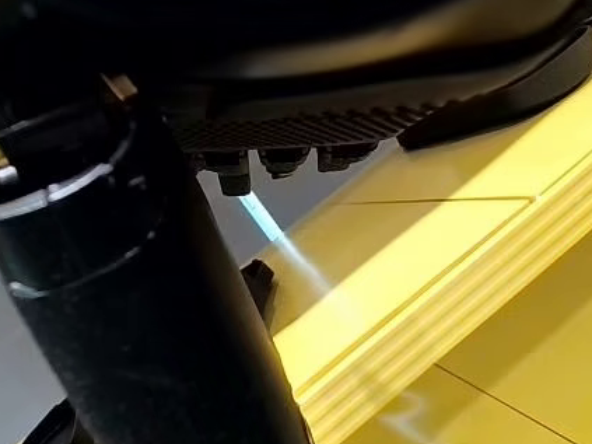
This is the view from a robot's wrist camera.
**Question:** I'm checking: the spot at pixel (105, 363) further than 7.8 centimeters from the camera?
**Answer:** No

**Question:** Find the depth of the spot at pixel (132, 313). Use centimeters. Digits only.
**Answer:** 6

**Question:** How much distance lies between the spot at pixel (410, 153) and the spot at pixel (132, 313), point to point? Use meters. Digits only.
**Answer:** 0.62

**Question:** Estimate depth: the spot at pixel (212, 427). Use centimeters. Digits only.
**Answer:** 7

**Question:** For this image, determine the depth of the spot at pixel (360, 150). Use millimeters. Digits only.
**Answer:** 100

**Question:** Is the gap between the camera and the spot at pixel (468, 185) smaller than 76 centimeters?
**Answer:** Yes

